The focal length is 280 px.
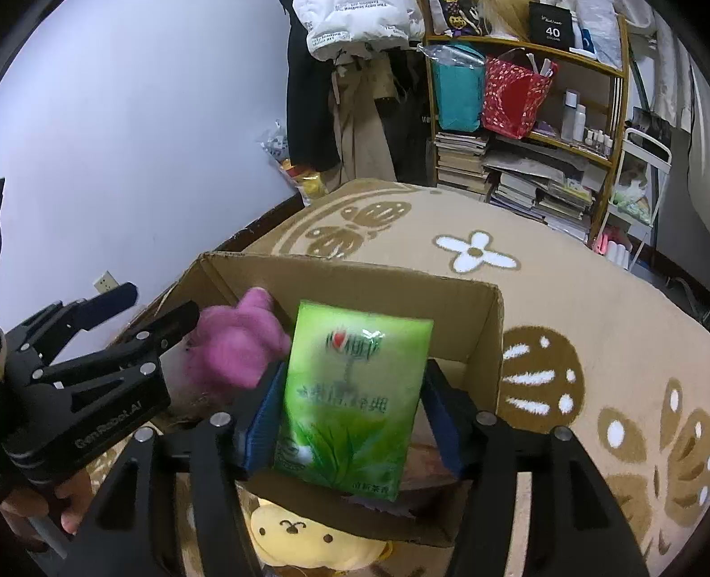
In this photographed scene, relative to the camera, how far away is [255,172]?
41.62 inches

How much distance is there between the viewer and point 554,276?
279 mm

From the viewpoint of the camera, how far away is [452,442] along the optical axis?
69mm

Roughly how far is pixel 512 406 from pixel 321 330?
0.196 m

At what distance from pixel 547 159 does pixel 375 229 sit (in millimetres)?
829

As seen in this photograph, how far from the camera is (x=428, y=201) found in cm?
43.5

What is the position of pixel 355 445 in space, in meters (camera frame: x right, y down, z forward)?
(0.000, 0.056, 0.087)

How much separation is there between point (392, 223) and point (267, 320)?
10.19 inches

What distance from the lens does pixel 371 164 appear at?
1.015 metres

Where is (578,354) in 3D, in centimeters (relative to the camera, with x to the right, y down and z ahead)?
(22.8, 6.6, 20.8)

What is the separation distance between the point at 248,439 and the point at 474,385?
0.492 feet

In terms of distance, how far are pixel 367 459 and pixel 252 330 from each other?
0.456 ft

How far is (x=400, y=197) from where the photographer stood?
465 mm

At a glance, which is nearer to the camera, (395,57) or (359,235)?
(359,235)

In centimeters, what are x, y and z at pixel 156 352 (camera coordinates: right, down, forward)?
(-9.6, 3.1, 10.7)

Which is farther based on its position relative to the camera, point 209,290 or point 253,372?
point 209,290

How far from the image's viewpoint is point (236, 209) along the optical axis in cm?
108.0

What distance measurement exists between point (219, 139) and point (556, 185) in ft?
4.112

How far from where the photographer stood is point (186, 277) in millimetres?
209

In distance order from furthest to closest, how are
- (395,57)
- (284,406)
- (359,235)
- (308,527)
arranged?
(395,57) > (359,235) > (308,527) > (284,406)

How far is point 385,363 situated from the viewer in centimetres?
9.4

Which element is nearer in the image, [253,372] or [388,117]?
[253,372]

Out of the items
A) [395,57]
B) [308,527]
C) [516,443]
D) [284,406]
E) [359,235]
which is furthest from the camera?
[395,57]
